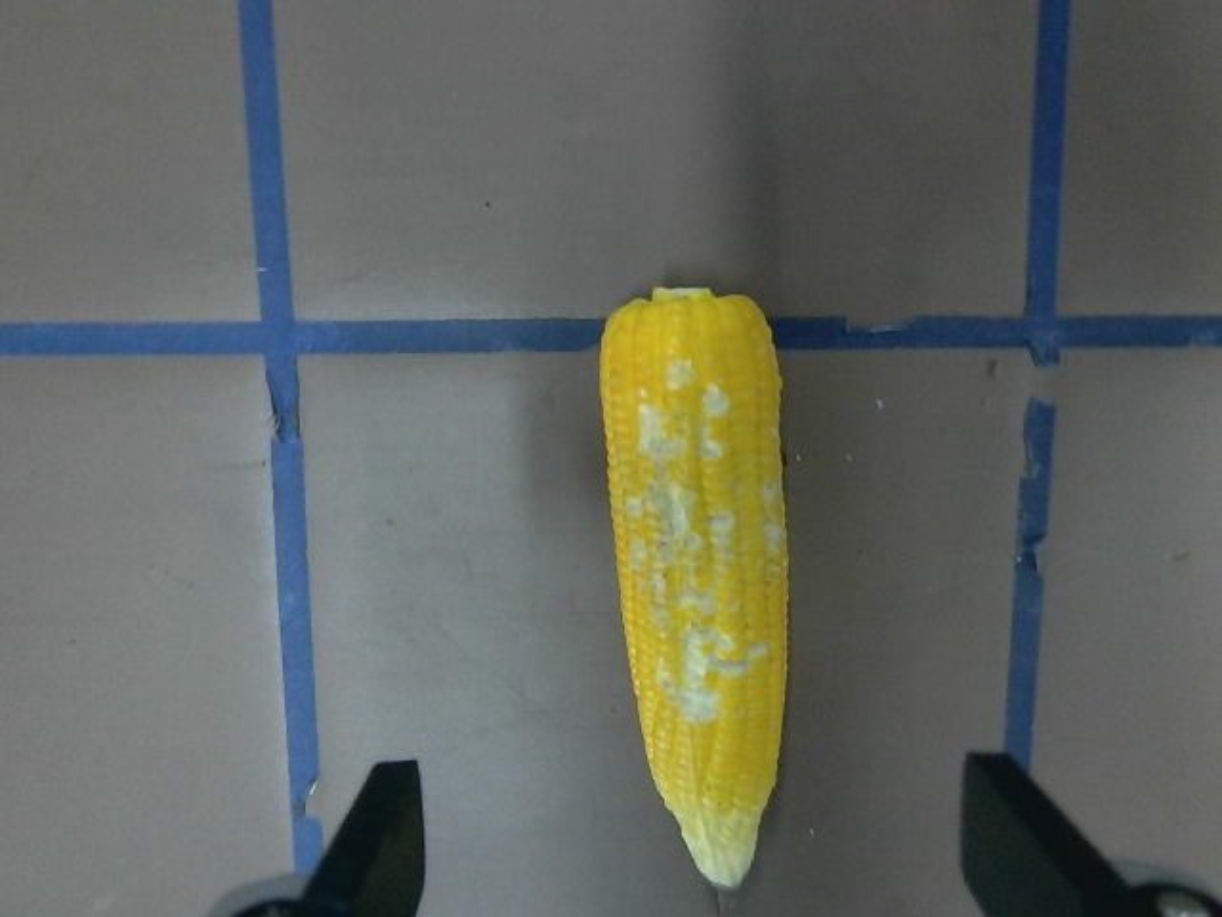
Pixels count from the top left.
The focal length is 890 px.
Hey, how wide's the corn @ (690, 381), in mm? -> 47 mm
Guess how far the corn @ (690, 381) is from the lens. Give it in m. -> 0.231 m
